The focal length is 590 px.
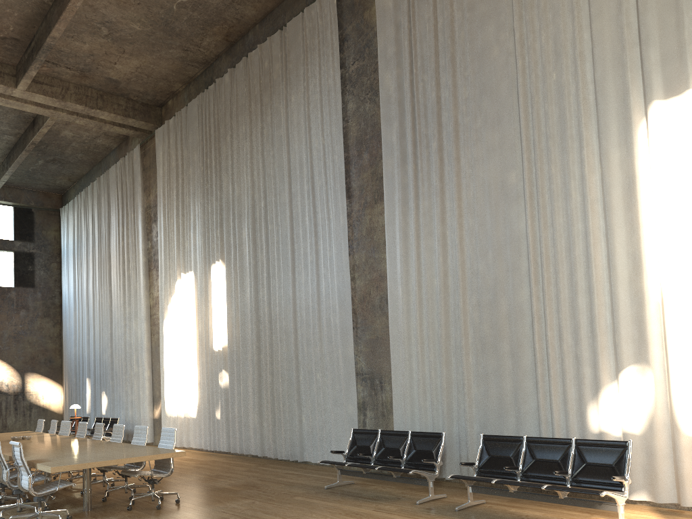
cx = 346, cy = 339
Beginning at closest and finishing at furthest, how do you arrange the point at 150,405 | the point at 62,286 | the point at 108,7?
the point at 108,7 → the point at 150,405 → the point at 62,286

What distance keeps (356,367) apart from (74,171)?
15.8 metres

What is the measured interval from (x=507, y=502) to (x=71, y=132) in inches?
664

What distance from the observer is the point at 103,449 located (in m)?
8.31

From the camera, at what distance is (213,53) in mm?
13927

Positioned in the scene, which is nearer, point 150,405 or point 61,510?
point 61,510

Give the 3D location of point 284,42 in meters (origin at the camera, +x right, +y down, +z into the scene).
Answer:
(-1.22, -5.92, 11.84)

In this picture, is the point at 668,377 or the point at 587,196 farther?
the point at 587,196

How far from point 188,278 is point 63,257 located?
409 inches

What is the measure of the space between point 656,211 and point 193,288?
424 inches

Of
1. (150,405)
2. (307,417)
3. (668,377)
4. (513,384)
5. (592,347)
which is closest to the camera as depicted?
(668,377)

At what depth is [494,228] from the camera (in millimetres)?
8040

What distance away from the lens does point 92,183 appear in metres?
20.2

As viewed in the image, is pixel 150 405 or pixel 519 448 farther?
pixel 150 405

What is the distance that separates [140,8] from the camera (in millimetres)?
12172

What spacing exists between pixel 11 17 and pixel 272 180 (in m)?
6.38

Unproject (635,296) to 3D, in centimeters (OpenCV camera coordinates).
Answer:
(324, -49, 665)

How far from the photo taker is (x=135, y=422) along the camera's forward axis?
17.2 metres

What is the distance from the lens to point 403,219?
9324 mm

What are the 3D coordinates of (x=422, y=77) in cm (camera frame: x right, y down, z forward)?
(116, -401, 907)

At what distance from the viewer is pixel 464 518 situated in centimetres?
648

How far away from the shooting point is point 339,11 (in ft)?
35.5

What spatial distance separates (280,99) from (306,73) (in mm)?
914
